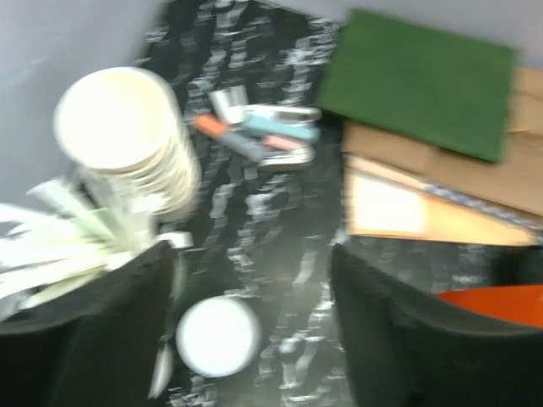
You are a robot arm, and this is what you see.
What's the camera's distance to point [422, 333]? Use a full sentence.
The camera is separated from point [422, 333] by 2.6 in.
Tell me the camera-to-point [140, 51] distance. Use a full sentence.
Along the camera's viewing axis, point [140, 51] is 23.0 in out.
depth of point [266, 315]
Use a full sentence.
Looking through the camera, point [266, 315] is about 19.1 in away.
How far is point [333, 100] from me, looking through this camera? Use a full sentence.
In this image, the depth of point [333, 100] is roughly 21.0 in.
